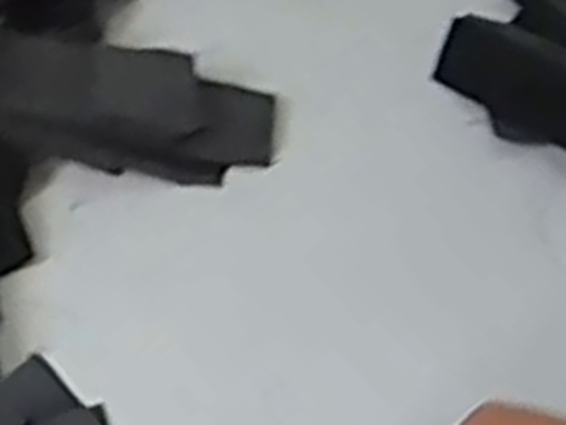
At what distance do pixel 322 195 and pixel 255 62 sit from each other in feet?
0.27

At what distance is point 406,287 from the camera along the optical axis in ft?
2.25

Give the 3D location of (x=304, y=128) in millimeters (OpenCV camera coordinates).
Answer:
(12, -45, 690)

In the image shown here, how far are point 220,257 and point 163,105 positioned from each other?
8.8 cm

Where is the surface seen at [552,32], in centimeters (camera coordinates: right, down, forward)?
(13.9, -9.3, 65.4)

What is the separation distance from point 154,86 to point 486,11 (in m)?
0.19

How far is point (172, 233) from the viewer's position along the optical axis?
0.68 metres

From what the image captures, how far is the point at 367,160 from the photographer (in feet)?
2.24

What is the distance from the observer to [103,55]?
2.157ft

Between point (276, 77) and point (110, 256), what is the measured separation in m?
0.13

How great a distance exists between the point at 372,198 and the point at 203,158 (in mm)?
93

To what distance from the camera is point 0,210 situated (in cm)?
65.6

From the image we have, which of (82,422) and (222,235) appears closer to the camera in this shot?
(82,422)

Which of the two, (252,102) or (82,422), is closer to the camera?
(82,422)

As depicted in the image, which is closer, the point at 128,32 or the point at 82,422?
the point at 82,422

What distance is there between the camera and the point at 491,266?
67.1 cm

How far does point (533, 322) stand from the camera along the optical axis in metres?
0.67

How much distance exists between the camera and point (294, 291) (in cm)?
68.6

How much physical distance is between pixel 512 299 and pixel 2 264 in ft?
0.85

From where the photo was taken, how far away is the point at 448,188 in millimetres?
673

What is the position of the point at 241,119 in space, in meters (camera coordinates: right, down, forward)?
(-0.021, -0.048, 0.675)
